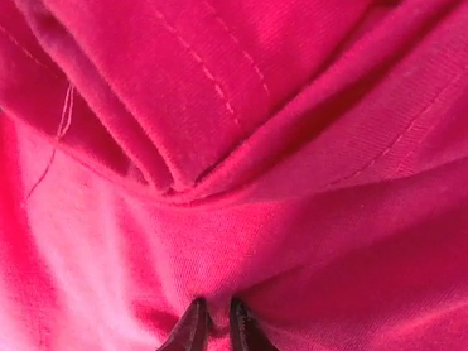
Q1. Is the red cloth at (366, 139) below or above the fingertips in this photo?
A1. Above

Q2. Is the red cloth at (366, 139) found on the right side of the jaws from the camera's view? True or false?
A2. True

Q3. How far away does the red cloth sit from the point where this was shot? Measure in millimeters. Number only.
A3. 89

